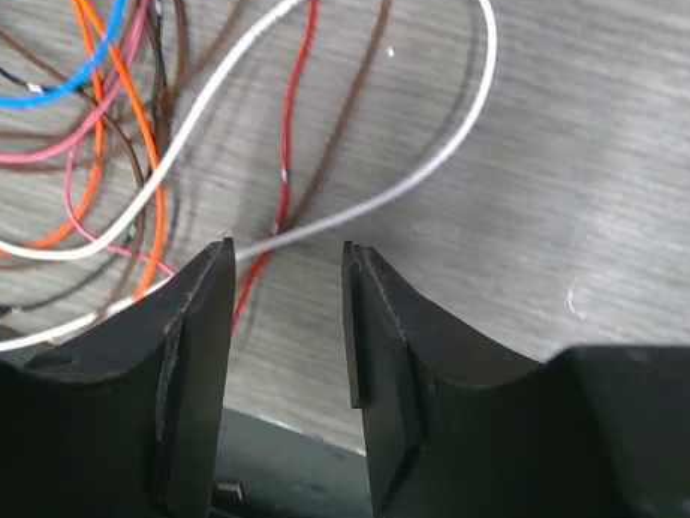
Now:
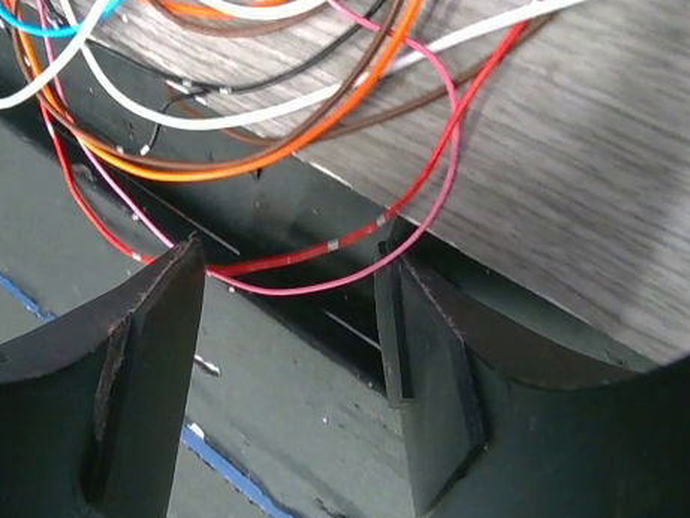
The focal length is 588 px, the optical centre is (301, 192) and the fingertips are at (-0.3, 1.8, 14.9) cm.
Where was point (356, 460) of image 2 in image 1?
out of view
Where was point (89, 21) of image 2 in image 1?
out of view
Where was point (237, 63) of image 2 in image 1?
[23, 288]
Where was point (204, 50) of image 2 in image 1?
out of view
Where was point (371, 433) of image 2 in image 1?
out of view
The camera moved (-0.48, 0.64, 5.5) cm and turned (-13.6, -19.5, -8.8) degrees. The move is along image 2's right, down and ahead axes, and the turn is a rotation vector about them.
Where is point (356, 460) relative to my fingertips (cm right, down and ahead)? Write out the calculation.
Same point in image 1: out of view, so can't triangulate
Estimated depth ≈ 15.2 cm
Right of the camera = (x - centre x) * depth / focal length = (356 - 301) * 15.2 / 588 = 1.4 cm
Down from the camera = (y - centre y) * depth / focal length = (460 - 192) * 15.2 / 588 = 6.9 cm
Offset = (right, down, depth) - fingertips = (1.4, 6.9, 15.2) - (-0.3, 1.8, 14.9) = (1.7, 5.1, 0.3) cm
Between the fingers? no
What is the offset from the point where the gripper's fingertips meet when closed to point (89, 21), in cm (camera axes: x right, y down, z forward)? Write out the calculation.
Same point in image 1: out of view, so can't triangulate
Estimated depth ≈ 14.6 cm
Right of the camera = (x - centre x) * depth / focal length = (89 - 301) * 14.6 / 588 = -5.3 cm
Down from the camera = (y - centre y) * depth / focal length = (21 - 192) * 14.6 / 588 = -4.2 cm
Offset = (right, down, depth) - fingertips = (-5.3, -4.2, 14.6) - (-0.3, 1.8, 14.9) = (-5.0, -6.0, -0.3) cm
Between the fingers? no
